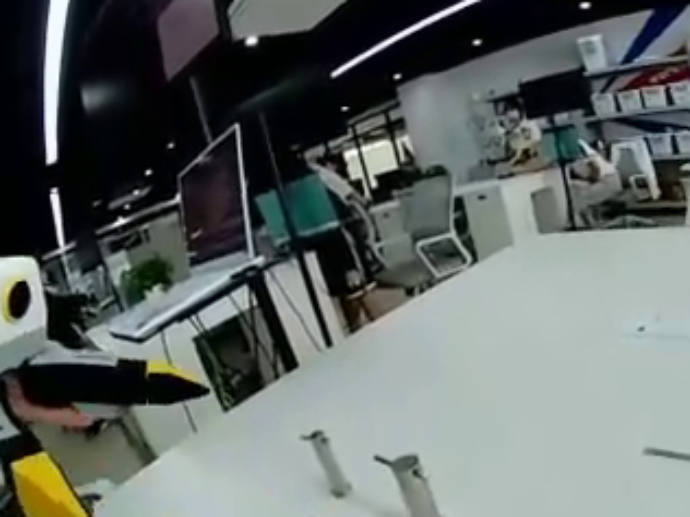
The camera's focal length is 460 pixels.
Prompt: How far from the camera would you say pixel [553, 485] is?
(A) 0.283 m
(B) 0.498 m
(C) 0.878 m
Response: A

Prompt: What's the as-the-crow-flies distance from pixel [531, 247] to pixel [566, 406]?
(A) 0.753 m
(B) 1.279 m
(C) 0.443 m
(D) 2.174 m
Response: A

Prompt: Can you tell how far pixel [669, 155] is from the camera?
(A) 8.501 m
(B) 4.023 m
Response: B

